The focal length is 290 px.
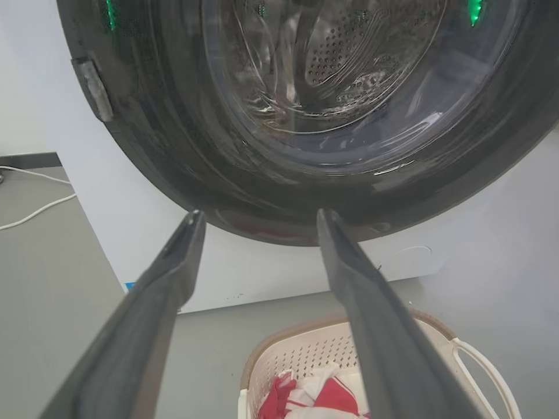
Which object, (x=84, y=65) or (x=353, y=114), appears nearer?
(x=84, y=65)

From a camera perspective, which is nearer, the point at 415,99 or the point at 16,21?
the point at 16,21

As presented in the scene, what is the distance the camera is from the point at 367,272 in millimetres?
75

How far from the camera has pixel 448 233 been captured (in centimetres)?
52.6

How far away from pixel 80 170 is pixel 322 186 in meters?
0.272

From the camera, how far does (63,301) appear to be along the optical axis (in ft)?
1.835

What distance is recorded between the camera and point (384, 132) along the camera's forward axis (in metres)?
0.370

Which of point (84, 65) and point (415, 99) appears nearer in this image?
point (84, 65)

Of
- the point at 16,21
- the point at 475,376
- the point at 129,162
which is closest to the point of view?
the point at 16,21

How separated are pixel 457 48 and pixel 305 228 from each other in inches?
10.63

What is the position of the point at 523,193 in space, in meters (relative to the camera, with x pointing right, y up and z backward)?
(0.790, 0.052, -0.920)

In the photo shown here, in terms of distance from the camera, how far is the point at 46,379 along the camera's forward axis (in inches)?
17.87

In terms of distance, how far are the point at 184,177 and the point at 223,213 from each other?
0.210 feet

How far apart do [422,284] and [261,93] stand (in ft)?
1.814

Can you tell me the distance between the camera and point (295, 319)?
562 mm

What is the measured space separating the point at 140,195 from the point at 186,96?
0.469 feet

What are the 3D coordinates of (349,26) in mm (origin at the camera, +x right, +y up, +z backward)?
(77, 202, -307)

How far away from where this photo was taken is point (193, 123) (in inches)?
10.39

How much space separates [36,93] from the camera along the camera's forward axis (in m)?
0.234

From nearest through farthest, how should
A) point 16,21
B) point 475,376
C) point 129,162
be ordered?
point 16,21 < point 129,162 < point 475,376

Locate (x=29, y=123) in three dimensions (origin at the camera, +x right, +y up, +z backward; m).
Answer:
(-0.747, 0.258, -0.789)

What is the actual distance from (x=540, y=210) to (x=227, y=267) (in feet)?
3.164

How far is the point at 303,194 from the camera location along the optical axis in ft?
1.133
